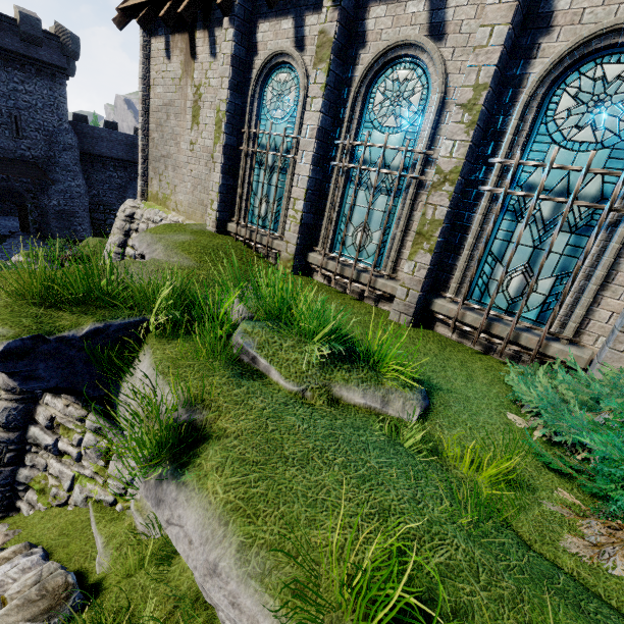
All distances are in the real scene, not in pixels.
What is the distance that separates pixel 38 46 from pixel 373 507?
3916 centimetres

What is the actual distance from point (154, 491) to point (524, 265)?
227 inches

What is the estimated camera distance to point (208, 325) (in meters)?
3.67

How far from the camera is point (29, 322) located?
3.53 meters

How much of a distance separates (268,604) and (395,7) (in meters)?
8.16

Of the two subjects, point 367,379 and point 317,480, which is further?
point 367,379

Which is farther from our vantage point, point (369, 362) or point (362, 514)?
point (369, 362)

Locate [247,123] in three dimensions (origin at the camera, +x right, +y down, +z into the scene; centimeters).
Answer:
(-162, -471, 809)

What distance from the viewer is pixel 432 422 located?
3883mm

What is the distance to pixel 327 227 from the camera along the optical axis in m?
7.22

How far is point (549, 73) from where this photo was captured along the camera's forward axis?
4543mm

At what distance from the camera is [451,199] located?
5217 mm

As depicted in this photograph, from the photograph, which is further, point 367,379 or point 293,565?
point 367,379

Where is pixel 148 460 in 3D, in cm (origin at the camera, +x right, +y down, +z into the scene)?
(-157, 142, 314)

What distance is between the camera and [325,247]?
7099 millimetres

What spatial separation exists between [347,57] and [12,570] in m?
9.35

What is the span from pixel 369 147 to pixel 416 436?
5.47m

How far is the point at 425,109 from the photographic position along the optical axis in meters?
5.68

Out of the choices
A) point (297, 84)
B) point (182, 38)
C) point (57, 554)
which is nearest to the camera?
point (57, 554)

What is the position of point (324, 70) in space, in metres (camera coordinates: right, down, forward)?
(0.24, -4.61, 6.18)

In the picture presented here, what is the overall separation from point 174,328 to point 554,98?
618 centimetres

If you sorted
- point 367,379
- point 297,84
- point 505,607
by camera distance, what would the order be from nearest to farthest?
point 505,607
point 367,379
point 297,84

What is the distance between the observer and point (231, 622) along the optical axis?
7.28 feet
